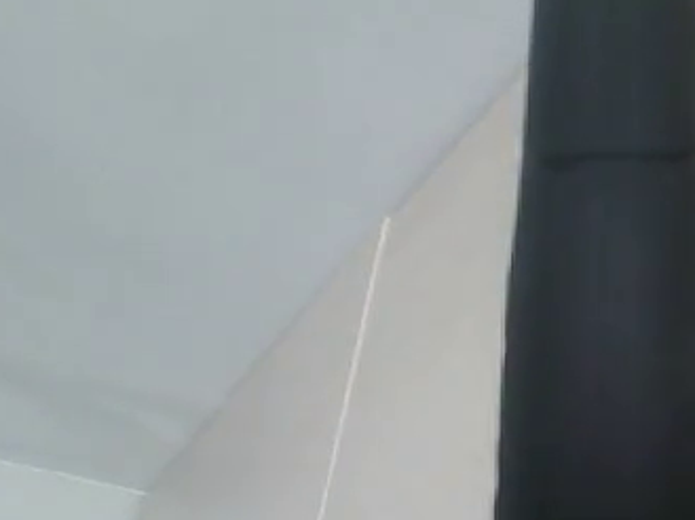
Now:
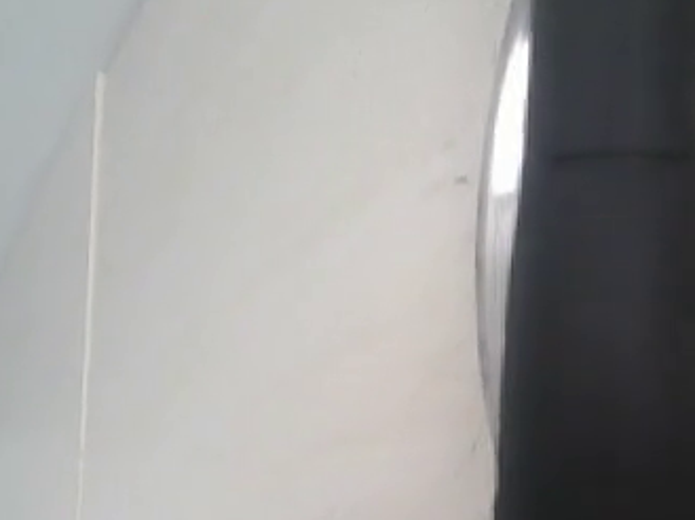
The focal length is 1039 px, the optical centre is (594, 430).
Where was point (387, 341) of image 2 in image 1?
hidden
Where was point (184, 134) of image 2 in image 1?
[460, 282]
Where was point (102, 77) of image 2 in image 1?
[387, 221]
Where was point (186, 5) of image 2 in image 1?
[478, 177]
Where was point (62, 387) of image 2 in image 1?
[303, 478]
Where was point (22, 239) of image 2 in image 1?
[285, 345]
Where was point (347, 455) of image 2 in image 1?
out of view
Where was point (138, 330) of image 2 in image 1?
[387, 440]
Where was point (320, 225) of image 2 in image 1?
hidden
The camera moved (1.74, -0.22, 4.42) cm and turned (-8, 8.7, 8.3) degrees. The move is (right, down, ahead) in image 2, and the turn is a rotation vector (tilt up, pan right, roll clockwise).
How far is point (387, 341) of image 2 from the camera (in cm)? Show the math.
Match in image 1: hidden, so can't triangulate
Depth ≈ 29.0 cm
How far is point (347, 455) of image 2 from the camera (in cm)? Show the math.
Match in image 1: out of view, so can't triangulate
Depth ≈ 30.5 cm
